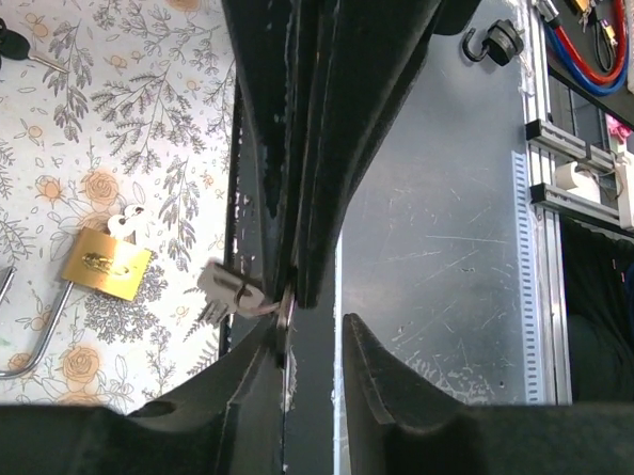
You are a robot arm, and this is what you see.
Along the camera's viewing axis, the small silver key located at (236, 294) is 5 inches out.
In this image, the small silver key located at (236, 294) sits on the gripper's left.
